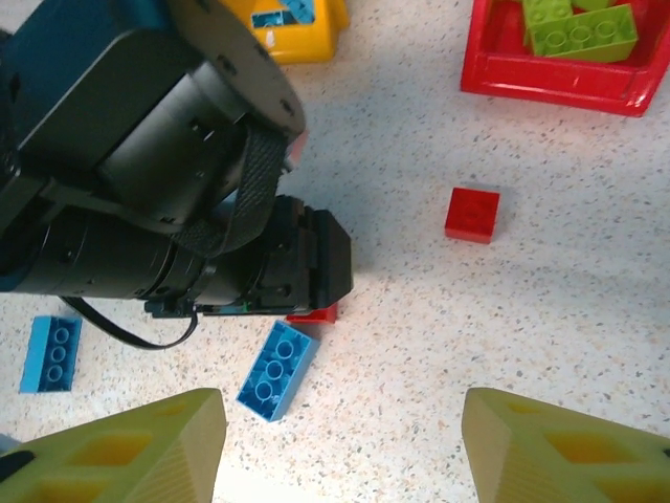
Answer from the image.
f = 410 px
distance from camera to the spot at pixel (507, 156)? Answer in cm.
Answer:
Around 30.6 centimeters.
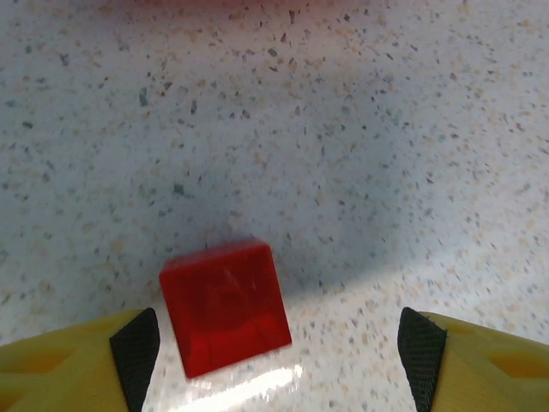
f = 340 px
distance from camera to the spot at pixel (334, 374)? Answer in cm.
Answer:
Around 12.9 centimeters.
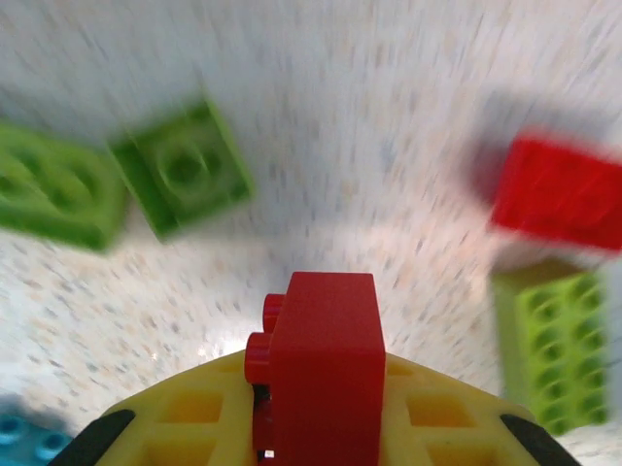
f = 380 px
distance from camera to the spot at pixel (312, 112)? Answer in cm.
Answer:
Around 12.8 centimeters.
